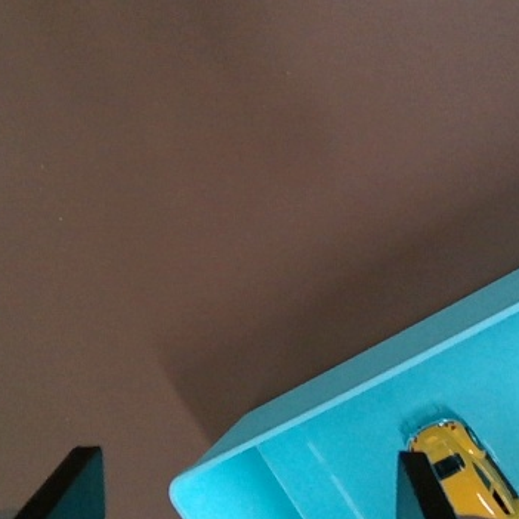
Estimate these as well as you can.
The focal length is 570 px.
jaws-to-car seen at 475,479 translation:
right by 12.9 cm / down by 10.2 cm / forward by 18.6 cm
